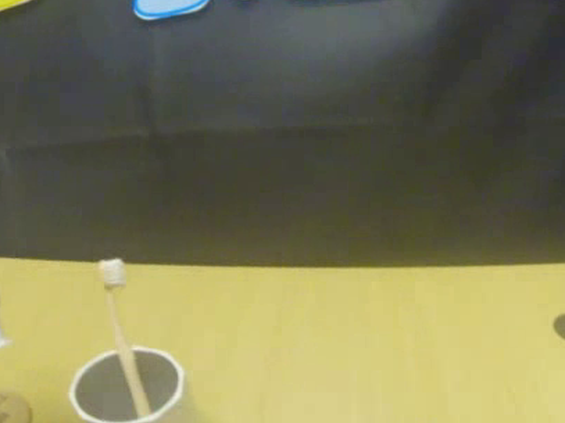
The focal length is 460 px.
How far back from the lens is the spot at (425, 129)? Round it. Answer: 49 cm
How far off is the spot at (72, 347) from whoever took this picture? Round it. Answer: 42 cm
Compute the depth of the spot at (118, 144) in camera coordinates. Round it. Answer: 59 cm
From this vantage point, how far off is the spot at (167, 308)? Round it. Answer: 49 cm
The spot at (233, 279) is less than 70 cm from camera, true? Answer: yes
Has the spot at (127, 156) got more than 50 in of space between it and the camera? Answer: no
